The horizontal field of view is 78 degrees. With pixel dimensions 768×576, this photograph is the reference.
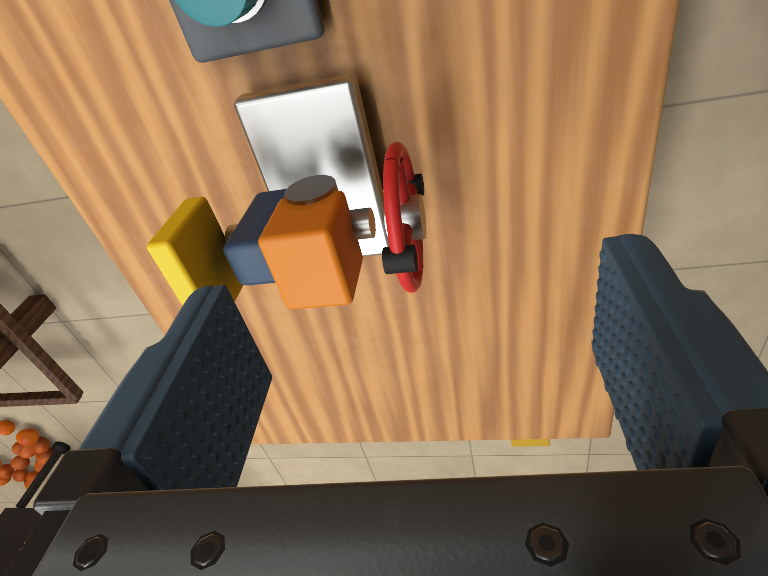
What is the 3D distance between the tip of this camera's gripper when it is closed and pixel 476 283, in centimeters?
69.6

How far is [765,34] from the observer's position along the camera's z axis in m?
1.211

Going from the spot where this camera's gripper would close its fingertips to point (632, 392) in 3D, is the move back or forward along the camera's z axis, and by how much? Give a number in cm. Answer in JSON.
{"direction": "back", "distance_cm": 3.0}

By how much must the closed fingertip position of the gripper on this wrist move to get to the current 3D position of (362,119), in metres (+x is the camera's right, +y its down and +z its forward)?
(-0.035, -0.220, 0.471)

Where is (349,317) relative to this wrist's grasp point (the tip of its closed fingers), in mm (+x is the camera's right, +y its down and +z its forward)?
(-73, 47, 765)

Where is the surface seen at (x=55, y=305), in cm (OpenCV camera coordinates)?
(-149.7, 8.0, 217.8)

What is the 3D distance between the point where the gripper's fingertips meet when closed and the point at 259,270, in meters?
0.435

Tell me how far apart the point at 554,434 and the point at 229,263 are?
0.837 m

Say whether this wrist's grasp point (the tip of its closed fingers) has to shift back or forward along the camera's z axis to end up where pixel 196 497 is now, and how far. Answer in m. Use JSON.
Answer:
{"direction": "back", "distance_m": 0.061}

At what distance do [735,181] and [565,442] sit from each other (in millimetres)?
1483

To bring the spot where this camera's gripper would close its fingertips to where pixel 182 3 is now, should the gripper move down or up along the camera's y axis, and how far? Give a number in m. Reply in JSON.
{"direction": "up", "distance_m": 0.299}

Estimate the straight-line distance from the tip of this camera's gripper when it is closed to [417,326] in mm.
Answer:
765

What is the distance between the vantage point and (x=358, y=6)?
1.844ft

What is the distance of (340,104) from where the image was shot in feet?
1.923

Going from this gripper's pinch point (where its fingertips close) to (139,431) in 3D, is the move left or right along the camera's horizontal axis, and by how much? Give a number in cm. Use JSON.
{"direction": "left", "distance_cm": 5.5}

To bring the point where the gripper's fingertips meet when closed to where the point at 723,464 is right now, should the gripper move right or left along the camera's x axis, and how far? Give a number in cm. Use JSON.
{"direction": "right", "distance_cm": 4.3}

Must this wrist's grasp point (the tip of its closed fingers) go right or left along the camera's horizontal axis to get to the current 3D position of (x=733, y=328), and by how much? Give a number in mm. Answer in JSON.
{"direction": "right", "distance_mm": 53}

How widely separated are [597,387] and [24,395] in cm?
249.9

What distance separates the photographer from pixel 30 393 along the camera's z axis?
224.8 cm

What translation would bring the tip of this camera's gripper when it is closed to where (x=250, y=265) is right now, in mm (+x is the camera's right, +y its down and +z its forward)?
(-157, -33, 405)
